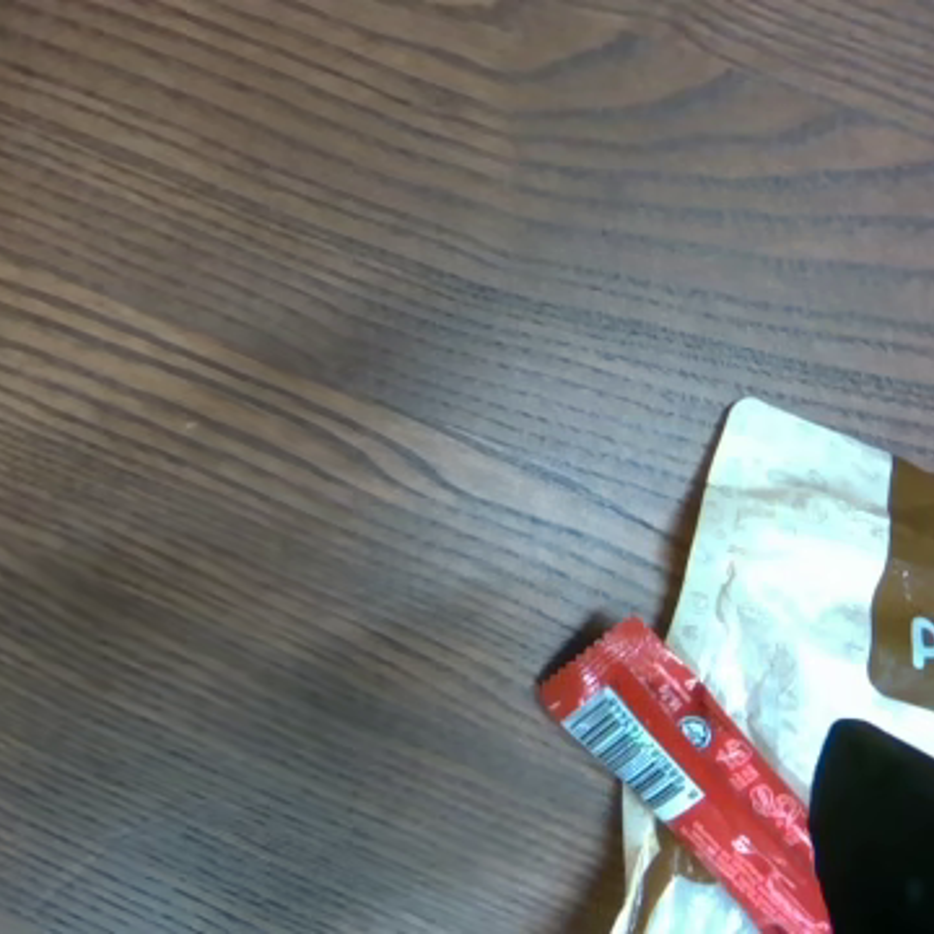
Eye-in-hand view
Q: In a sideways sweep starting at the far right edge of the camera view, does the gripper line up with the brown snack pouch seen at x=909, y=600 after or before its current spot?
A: Before
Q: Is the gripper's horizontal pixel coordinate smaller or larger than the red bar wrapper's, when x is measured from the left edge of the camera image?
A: Smaller
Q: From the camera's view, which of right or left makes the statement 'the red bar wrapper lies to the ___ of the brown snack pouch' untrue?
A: Right
